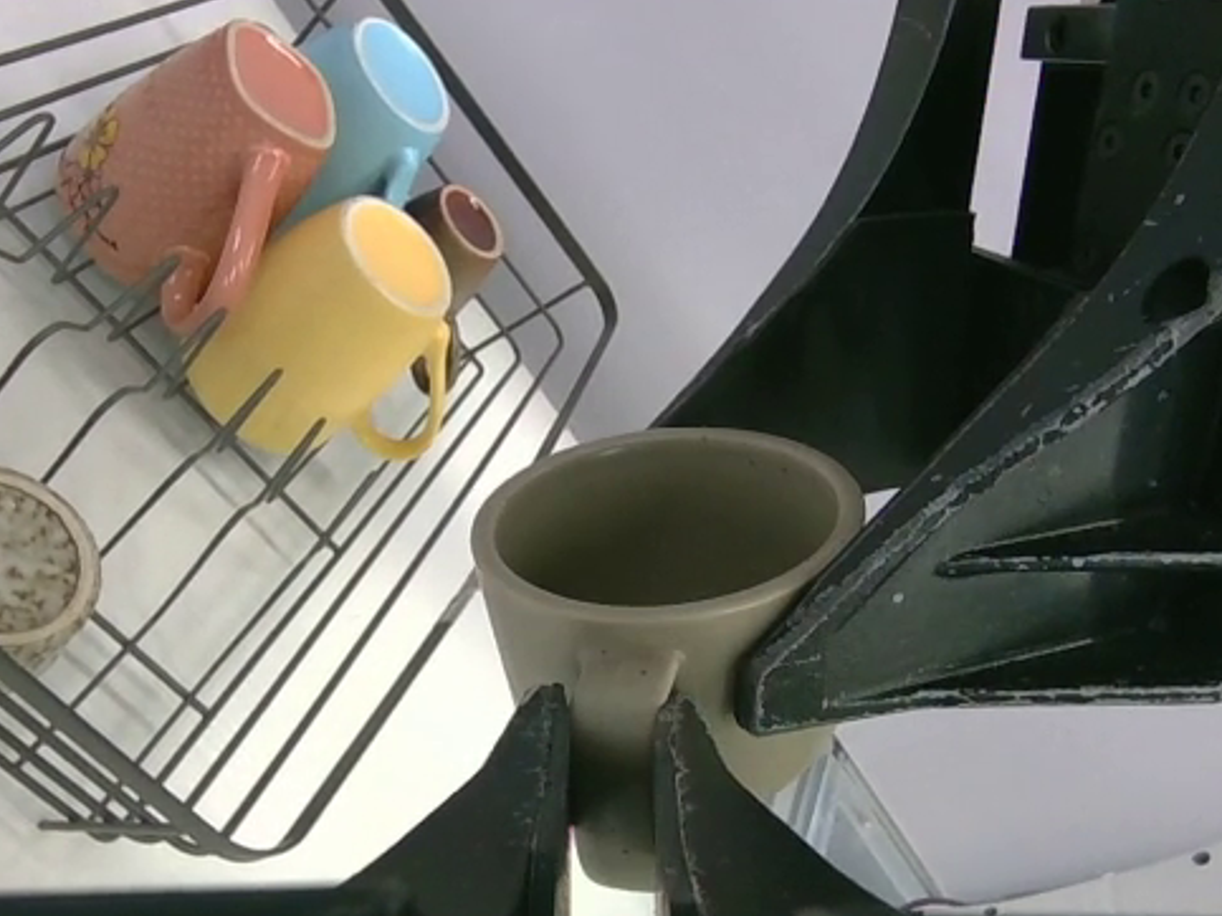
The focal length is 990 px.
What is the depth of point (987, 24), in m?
0.179
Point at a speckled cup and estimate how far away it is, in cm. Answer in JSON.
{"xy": [6, 552], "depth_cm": 30.7}
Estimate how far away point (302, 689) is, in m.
0.448
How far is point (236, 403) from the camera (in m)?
0.424
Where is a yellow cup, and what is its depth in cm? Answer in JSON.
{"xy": [350, 292], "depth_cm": 39.0}
